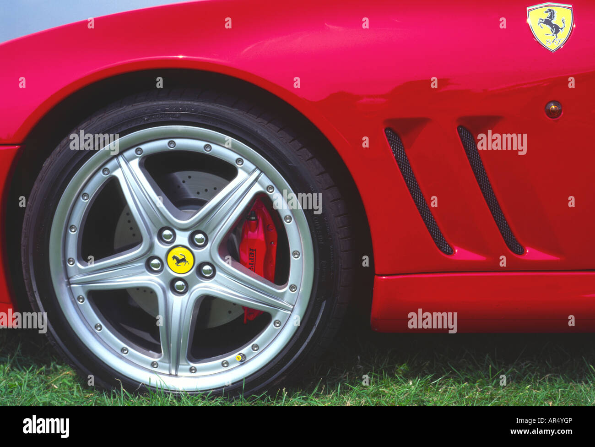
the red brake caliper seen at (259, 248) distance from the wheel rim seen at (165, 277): 0.2 metres
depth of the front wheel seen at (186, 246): 1.5 metres
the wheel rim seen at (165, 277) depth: 1.5 metres
